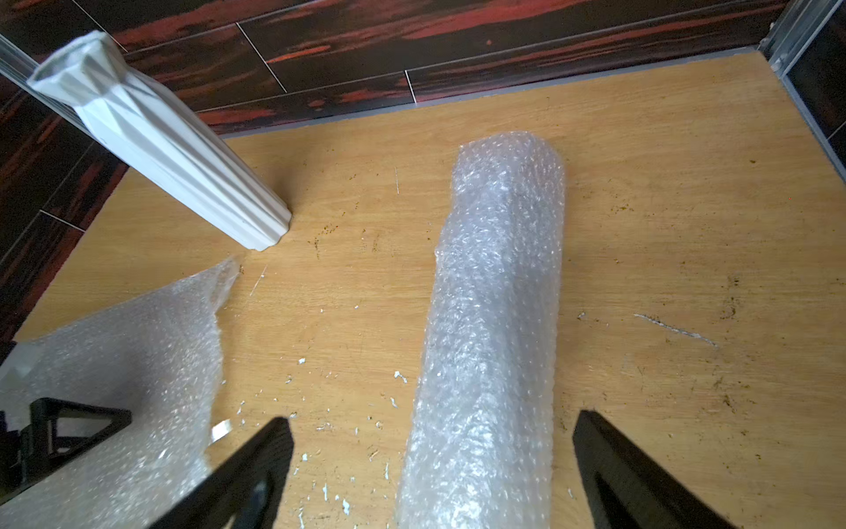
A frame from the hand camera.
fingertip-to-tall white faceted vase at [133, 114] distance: 359 mm
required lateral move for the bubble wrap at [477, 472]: right
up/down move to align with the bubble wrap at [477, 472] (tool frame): down 95 mm
